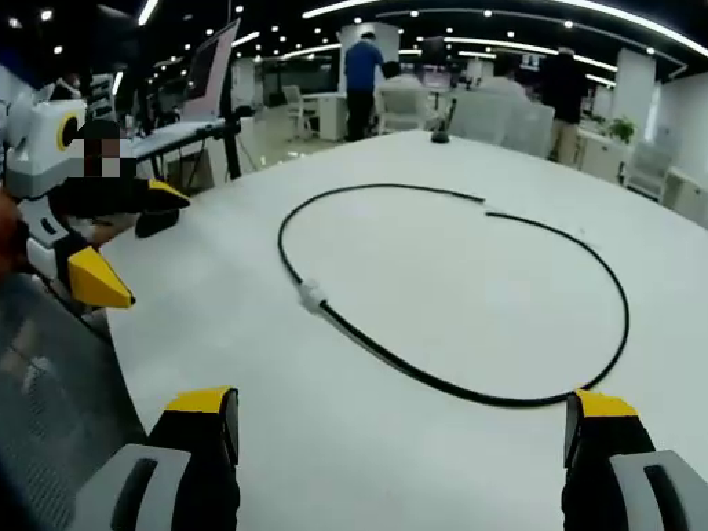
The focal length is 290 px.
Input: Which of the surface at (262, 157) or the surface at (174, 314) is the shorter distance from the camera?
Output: surface at (174, 314)
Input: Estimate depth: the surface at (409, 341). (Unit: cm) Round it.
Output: 25
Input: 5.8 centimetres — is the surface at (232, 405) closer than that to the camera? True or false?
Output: False
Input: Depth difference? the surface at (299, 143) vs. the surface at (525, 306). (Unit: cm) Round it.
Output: 394
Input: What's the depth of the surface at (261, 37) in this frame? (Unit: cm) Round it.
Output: 449
